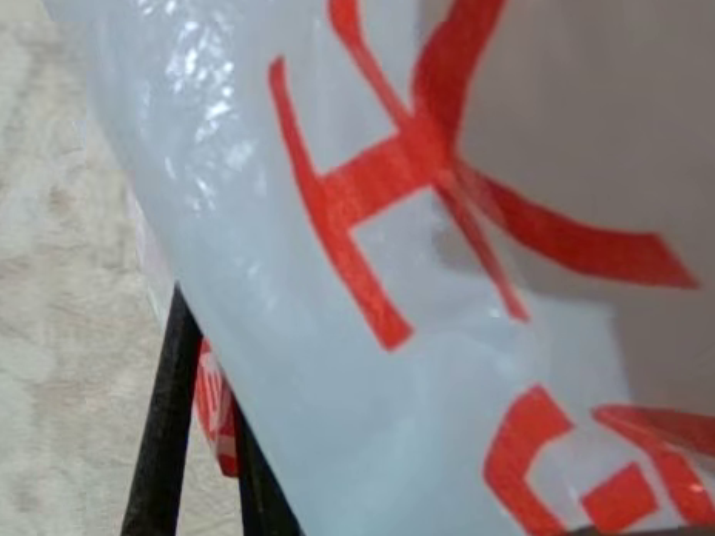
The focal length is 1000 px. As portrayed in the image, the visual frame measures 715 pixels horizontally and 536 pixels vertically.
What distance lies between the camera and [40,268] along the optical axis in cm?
16.2

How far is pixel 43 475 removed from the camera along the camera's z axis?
0.538ft

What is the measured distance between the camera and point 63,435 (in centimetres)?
16.2

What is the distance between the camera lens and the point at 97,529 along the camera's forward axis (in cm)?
15.9

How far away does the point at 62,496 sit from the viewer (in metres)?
0.16
